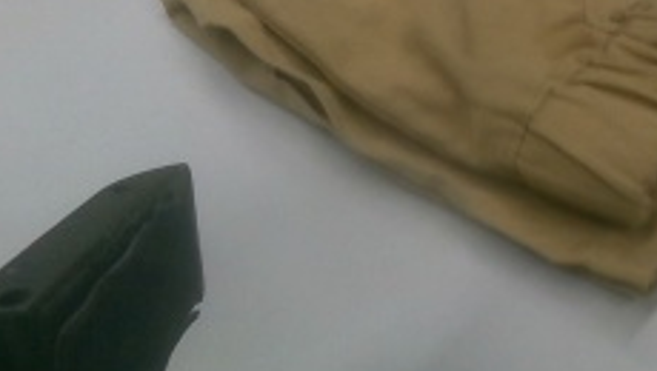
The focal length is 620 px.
I wonder if the surface at (9, 89) is further away from the camera than the surface at (292, 261). Reply YES or NO. Answer: YES.
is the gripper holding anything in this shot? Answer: No, the visible gripper finger isn't touching anything.
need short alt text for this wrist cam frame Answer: Dark gripper finger near tan fabric on a pale surface
In this picture, how far from the camera is the trousers seen at (475, 35)? Answer: 0.210 m.
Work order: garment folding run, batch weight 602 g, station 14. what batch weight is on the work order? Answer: 602 g
Give me the depth of the surface at (484, 215). Answer: 0.179 m.
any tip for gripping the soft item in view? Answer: Pinch a fold or edge gently.
